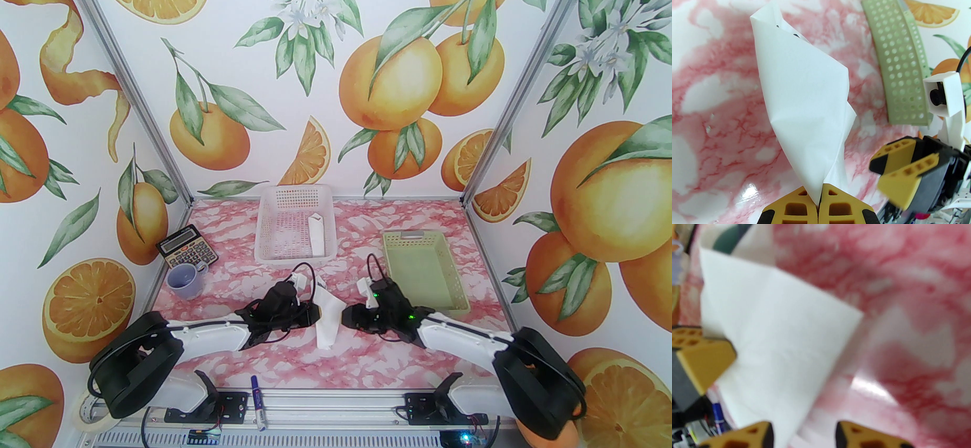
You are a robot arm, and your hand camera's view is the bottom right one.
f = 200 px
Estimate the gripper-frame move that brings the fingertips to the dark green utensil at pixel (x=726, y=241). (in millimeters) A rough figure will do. Move 58 millimeters left, 89 millimeters up and 81 millimeters forward.
